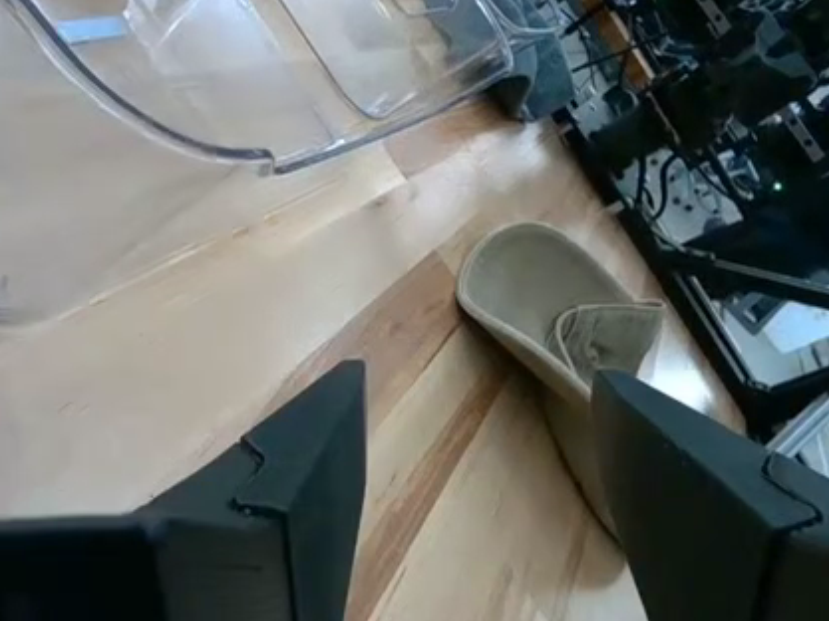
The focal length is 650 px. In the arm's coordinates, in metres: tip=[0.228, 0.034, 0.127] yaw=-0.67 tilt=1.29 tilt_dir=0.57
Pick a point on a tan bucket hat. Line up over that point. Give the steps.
Tan bucket hat: at (569, 319)
Where the gripper would land: (100, 599)
Gap right in the image: about 0.232 m
Gap up in the image: about 0.242 m
Image right, in the arm's axes = (cos(yaw), sin(yaw)) = (cos(-0.67), sin(-0.67)) = (0.784, -0.621)
Image up, in the arm's axes = (-sin(yaw), cos(yaw)) = (0.621, 0.784)
Move = gap right * image right + gap up * image up = 0.232 * (0.784, -0.621) + 0.242 * (0.621, 0.784) = (0.332, 0.046) m
Goal = tip + move = (0.228, 0.034) + (0.332, 0.046) = (0.560, 0.080) m
Distance to move = sqrt(0.332^2 + 0.046^2) = 0.335 m
Lined up before the move (within 0.02 m)? 0.335 >= 0.02, so no
